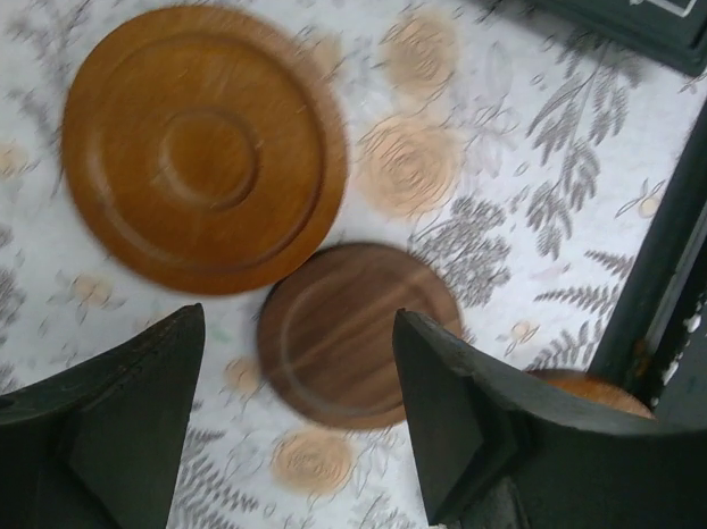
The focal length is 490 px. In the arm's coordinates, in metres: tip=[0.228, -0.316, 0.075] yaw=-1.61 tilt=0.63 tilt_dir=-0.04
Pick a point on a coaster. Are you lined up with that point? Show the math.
Coaster: pixel (204, 137)
Spot straight below the gripper: (298, 274)
Error right in the image ~ -0.036 m
Error up in the image ~ 0.055 m
Image right, in the arm's axes = (cos(yaw), sin(yaw)) = (cos(-1.61), sin(-1.61)) = (-0.039, -0.999)
Image up, in the arm's axes = (-sin(yaw), cos(yaw)) = (0.999, -0.039)
Move = error right * image right + error up * image up = -0.036 * (-0.039, -0.999) + 0.055 * (0.999, -0.039) = (0.056, 0.034) m
Goal = tip + move = (0.228, -0.316) + (0.056, 0.034) = (0.284, -0.282) m
Length of the move = sqrt(0.056**2 + 0.034**2) = 0.066 m
Lined up (within 0.02 m)? 0.066 >= 0.02, so no
